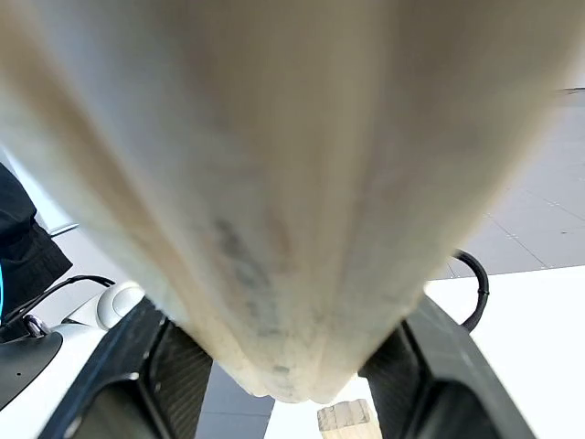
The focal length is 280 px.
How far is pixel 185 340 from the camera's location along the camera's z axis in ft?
0.21

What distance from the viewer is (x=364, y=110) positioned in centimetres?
3.8

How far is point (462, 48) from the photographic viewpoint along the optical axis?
3.4 centimetres

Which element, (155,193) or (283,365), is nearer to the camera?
(155,193)

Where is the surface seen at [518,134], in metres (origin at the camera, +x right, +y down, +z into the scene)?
(0.036, -0.016, 0.043)

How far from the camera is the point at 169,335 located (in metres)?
0.06

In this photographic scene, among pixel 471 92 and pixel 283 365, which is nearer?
pixel 471 92

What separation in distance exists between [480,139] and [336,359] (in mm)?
56

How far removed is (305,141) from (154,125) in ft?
0.07

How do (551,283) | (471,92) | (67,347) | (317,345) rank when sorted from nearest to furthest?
(471,92) < (317,345) < (67,347) < (551,283)

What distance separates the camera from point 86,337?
0.831 feet

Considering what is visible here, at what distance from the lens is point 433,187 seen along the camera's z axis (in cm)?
4.4

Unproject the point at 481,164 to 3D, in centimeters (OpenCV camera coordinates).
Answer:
(3.0, -1.2, 4.3)

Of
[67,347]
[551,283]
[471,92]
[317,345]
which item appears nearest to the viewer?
[471,92]

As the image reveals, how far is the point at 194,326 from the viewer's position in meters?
0.06

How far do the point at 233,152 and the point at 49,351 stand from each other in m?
0.29

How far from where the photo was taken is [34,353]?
23.0 centimetres

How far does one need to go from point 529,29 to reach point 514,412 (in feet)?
0.20

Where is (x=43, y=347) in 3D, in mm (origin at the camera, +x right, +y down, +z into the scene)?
(-210, 94, 236)

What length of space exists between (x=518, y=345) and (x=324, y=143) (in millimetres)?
584

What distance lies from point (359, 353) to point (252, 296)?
32mm

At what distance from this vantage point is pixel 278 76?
36 mm

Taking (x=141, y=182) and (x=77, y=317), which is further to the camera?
(x=77, y=317)
